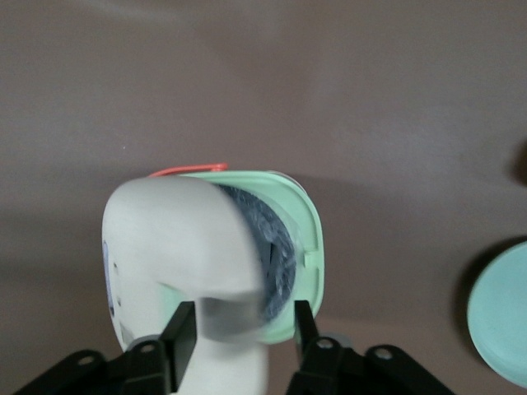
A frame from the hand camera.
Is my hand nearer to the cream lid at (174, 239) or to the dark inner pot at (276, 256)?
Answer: The cream lid.
